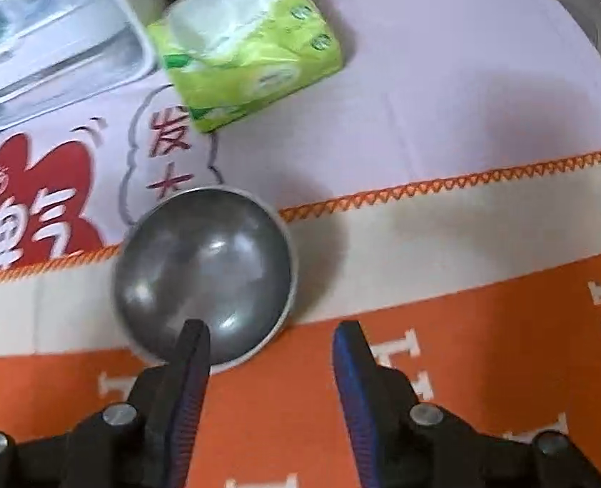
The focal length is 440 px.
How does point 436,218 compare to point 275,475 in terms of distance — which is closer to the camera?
point 275,475

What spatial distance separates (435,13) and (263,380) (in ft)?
1.15

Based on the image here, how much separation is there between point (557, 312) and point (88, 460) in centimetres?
27.8

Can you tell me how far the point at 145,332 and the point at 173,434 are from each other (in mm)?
173

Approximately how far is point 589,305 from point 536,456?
0.23m

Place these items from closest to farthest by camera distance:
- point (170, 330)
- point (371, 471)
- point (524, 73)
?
point (371, 471)
point (170, 330)
point (524, 73)

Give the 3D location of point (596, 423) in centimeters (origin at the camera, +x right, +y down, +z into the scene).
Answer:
(19.5, 11.9, 22.0)

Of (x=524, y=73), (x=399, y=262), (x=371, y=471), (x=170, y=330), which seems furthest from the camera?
(x=524, y=73)

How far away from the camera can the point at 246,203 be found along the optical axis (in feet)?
0.81

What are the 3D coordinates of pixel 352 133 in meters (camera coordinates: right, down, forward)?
(0.040, -0.084, 0.322)

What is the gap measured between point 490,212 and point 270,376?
182 mm

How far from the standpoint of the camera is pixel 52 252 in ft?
1.07

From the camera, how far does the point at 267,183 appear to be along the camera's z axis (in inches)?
12.50

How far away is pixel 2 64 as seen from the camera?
0.29 meters

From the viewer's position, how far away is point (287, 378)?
10.45 inches

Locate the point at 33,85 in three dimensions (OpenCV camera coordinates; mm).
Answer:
(-253, -148, 338)

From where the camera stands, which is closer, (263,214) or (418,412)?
(418,412)

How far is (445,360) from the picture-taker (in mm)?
254

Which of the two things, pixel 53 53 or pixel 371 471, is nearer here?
pixel 371 471

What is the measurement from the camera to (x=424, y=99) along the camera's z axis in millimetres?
324

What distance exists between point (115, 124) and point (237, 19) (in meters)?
0.15

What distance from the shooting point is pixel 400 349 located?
0.856 ft

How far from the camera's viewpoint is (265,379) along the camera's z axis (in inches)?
10.51
